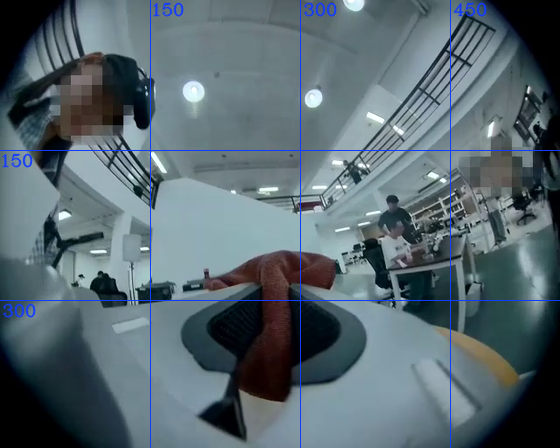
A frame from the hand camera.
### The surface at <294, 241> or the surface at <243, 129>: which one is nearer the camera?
surface at <294, 241>

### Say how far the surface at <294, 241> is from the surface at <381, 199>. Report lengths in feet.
7.8

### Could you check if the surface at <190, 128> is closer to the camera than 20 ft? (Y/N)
Y

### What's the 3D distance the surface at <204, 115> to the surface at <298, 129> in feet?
10.6

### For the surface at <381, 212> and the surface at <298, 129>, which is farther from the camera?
surface at <298, 129>

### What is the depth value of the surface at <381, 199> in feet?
9.0

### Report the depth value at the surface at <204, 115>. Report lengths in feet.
10.2

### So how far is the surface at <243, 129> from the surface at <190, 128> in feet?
5.9

